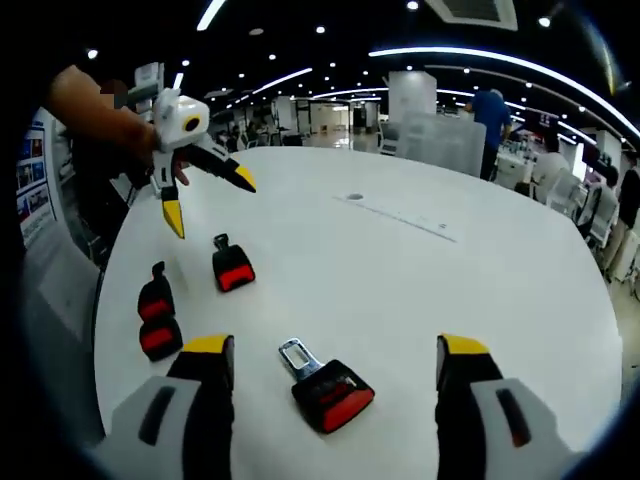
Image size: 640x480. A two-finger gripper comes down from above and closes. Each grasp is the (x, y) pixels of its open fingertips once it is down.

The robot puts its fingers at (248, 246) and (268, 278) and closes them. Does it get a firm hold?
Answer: No

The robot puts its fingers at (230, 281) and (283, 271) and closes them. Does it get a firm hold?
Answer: No

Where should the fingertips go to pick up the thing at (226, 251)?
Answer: [[209, 279], [255, 261]]

